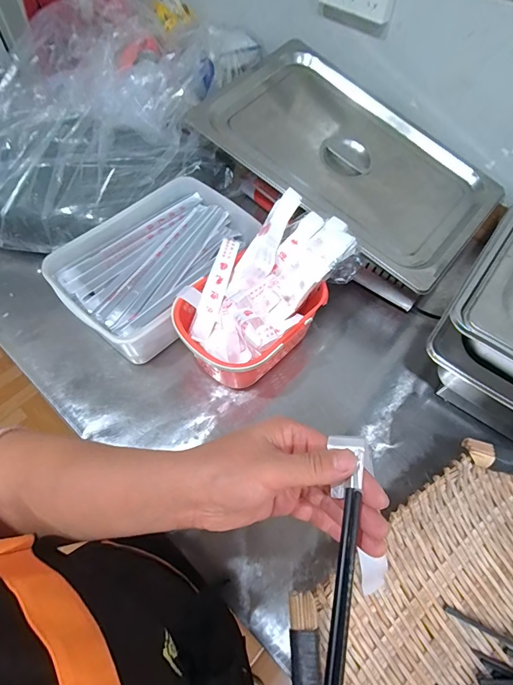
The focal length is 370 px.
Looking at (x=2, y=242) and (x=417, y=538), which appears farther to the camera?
(x=2, y=242)

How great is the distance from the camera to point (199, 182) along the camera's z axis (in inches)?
28.51

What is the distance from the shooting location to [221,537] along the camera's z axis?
1.618 ft

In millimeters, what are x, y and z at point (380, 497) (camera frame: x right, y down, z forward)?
(80, 100, 240)

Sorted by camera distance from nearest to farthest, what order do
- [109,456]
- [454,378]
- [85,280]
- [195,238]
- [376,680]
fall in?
[109,456]
[376,680]
[454,378]
[85,280]
[195,238]

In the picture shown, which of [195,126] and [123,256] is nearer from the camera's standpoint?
[123,256]

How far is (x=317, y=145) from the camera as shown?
70.3 cm

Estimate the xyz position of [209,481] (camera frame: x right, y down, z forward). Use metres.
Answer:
(-0.029, 0.087, 0.234)

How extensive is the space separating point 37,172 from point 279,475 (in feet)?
2.30

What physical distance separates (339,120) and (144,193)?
0.41 m

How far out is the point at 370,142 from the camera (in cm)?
72.0

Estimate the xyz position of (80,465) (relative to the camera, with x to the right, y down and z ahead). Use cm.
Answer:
(-12.8, 8.9, 27.2)

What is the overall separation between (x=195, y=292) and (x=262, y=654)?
1.07 metres

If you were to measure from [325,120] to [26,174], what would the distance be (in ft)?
1.85

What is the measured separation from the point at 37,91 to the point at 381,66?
664 mm

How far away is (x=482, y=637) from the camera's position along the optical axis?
0.44 metres

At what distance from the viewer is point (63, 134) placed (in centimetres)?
68.3

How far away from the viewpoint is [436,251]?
2.102 feet

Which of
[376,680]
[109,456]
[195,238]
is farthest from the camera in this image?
[195,238]

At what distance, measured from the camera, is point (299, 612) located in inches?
13.54

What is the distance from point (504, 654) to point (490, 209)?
0.67 m

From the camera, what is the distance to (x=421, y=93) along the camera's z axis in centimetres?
72.6

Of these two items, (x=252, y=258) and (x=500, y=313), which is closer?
(x=500, y=313)
